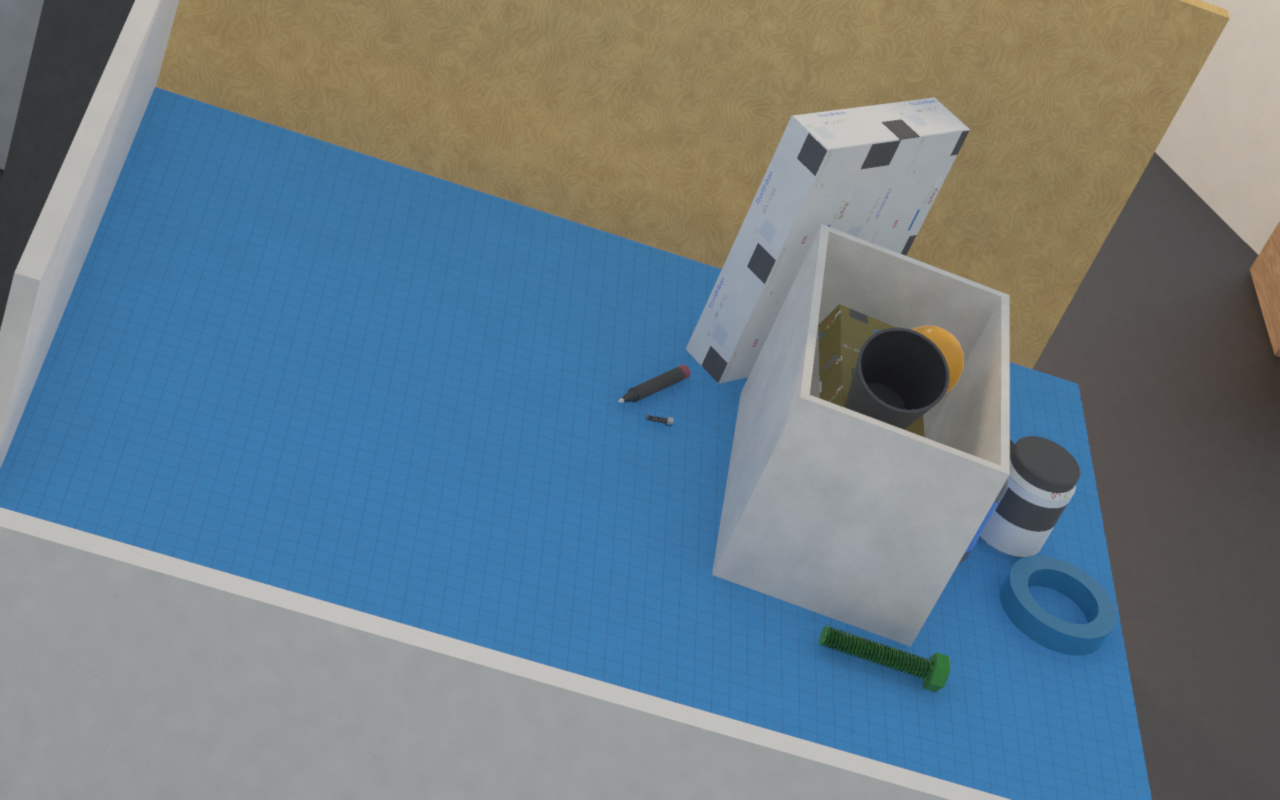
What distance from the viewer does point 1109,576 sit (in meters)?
2.502

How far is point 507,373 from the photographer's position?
241.5 centimetres

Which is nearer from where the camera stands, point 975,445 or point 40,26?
point 975,445

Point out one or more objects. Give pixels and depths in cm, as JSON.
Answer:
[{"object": "cup", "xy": [898, 377], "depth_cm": 230.5}, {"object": "marker", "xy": [656, 384], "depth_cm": 246.3}]

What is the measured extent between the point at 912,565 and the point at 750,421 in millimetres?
241

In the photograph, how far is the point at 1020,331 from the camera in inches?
115.99

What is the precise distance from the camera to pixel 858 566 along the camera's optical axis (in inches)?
88.83

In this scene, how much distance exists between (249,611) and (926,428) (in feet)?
2.900

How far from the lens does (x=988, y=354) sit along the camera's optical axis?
93.75 inches

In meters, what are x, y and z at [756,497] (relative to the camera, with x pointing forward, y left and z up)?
(2.226, -0.106, -0.088)

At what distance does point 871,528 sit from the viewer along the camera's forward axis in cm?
223.0

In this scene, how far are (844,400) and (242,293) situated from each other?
0.587 meters

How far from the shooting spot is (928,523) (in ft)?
7.279

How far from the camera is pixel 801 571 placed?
2.268m

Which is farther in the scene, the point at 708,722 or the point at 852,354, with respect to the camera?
the point at 852,354

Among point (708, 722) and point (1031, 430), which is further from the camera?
point (1031, 430)

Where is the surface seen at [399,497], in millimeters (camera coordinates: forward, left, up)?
(2214, 217, -88)

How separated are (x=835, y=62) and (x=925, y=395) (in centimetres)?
59.7
